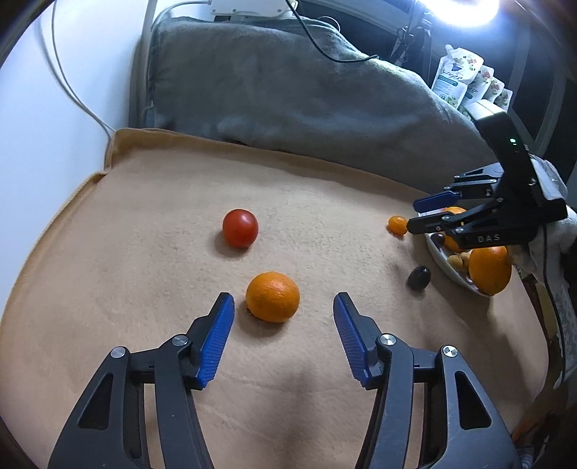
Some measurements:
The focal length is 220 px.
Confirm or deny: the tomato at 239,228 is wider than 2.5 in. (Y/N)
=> N
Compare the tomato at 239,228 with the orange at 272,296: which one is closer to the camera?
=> orange
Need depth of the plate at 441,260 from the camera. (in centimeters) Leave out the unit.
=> 20.7
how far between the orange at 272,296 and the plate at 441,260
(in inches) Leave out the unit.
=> 7.9
